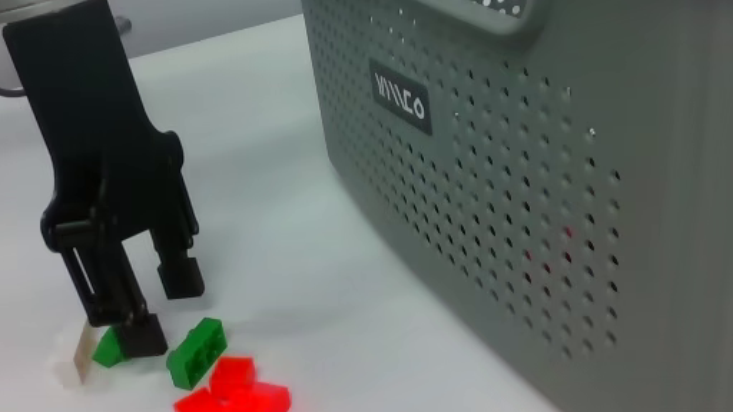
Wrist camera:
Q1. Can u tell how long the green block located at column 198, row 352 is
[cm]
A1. Best guess, 3.3cm.

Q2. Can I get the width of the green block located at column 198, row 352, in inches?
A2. Best guess: 0.7in.

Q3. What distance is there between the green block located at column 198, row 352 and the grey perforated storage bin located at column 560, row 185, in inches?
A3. Roughly 7.3in in a straight line.

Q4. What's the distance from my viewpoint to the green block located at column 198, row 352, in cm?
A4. Around 39.0cm.

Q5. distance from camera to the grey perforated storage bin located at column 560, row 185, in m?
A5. It's roughly 0.283m from the lens.

